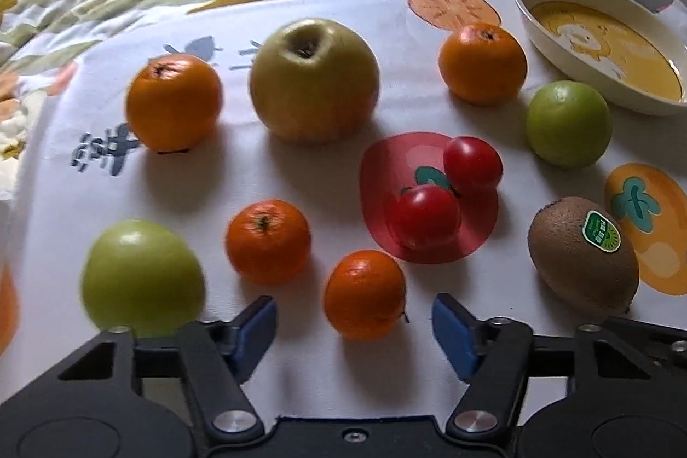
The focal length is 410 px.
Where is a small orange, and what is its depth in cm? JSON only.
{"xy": [364, 295], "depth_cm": 15.6}
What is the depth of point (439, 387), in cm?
16.4
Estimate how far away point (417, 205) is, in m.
0.186
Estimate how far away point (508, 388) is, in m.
0.071
